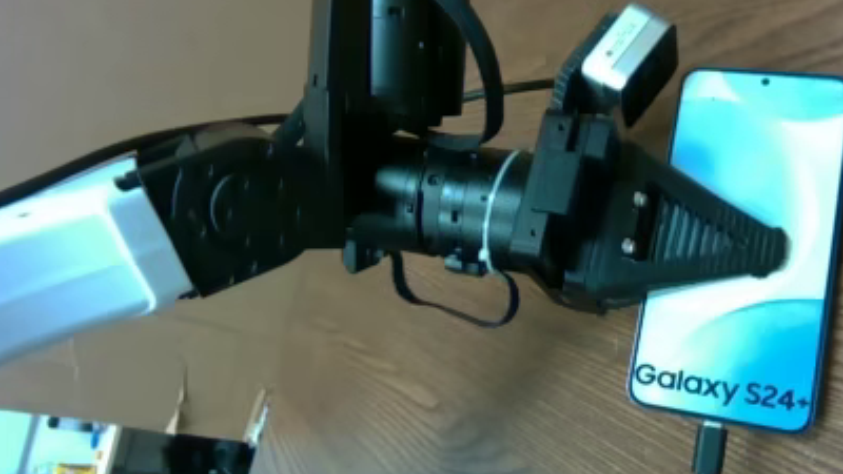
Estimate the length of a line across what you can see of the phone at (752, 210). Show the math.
Real span ~ 15.9 cm
Edge pixels: (718, 418), (776, 71)
Apparent span = sqrt((776 - 718)**2 + (418 - 71)**2) = 352 px
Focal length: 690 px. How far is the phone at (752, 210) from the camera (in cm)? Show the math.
Depth = focal length * real span / apparent span = 690 * 15.9 / 352 = 31.2 cm
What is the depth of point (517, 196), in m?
0.293
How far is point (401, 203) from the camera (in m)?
0.313
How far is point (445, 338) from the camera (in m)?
0.562
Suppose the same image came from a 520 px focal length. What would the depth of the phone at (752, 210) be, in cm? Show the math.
Depth = focal length * real span / apparent span = 520 * 15.9 / 352 = 23.5 cm
